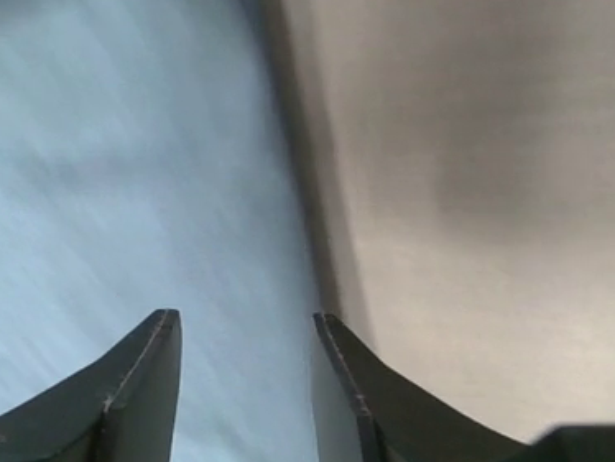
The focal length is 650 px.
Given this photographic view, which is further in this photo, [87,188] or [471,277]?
[87,188]

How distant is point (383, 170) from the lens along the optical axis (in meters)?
0.166

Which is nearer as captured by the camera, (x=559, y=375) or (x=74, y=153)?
(x=559, y=375)

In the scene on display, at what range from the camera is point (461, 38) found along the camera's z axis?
0.471ft

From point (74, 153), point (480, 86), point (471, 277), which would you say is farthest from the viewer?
point (74, 153)

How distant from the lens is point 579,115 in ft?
0.462

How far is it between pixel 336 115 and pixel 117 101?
2.43 inches

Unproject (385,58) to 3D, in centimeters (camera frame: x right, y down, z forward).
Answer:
(1.8, -4.0, 15.3)

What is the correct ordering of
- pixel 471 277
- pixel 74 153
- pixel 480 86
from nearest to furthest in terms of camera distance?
pixel 480 86
pixel 471 277
pixel 74 153

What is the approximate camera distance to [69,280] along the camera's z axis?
221 millimetres

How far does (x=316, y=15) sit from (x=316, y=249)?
2.55 inches

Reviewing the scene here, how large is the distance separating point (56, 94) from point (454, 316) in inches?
5.10

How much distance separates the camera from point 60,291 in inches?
8.95

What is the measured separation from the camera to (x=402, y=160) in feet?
0.534

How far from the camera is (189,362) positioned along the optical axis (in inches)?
8.10

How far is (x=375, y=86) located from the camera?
0.157m

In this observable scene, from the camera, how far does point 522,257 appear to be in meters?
0.160

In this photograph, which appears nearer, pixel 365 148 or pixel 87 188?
pixel 365 148

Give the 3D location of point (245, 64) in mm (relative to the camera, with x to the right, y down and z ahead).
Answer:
(-16, -42, 162)

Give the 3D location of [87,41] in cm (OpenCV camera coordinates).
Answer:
(-6.0, -5.2, 17.2)

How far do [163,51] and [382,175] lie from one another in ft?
0.213

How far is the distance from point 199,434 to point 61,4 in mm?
143

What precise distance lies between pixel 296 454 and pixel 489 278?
0.087m
